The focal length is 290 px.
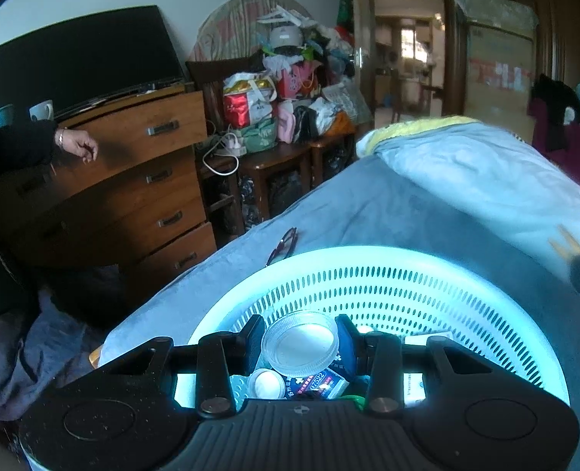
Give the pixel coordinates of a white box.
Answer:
[414, 388]

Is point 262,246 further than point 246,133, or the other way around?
point 246,133

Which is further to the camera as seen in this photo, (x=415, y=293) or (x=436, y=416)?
(x=415, y=293)

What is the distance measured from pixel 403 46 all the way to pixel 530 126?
187.0cm

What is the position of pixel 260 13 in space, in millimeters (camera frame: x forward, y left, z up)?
(1471, 215, 1477)

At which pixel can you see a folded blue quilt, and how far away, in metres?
(486, 169), 0.668 metres

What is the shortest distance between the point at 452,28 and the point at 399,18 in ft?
3.793

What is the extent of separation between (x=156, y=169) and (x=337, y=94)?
1.405 m

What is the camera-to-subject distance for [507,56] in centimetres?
106.3

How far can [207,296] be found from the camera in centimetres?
46.9

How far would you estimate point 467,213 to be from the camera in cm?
65.4

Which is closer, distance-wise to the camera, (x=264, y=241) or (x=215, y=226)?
(x=264, y=241)

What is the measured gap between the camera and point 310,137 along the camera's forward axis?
1.634m

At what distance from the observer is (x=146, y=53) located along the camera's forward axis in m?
0.998

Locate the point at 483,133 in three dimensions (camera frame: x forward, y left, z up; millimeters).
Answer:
(767, -650, 361)

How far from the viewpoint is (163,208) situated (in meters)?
1.091

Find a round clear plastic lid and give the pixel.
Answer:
(301, 346)

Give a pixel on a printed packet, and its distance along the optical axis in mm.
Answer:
(321, 386), 248 mm

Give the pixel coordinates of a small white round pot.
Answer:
[266, 384]

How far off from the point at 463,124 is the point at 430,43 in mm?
2210

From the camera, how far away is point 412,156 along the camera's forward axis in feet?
2.757

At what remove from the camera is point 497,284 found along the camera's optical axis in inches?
17.56

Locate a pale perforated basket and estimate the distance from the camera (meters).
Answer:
(391, 280), 0.365 meters
